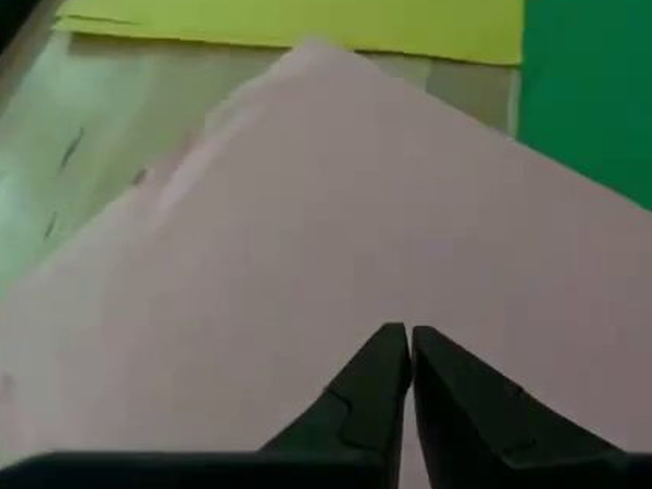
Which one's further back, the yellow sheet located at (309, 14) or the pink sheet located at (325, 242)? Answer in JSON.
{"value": "yellow sheet"}
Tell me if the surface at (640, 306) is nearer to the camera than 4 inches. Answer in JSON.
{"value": false}
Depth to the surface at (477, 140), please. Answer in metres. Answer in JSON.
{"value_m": 0.251}
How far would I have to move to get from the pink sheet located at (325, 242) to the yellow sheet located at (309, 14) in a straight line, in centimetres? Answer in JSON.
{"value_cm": 16.5}
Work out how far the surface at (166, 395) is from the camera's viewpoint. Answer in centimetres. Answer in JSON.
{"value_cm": 21.0}
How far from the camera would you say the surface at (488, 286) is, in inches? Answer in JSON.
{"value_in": 8.3}
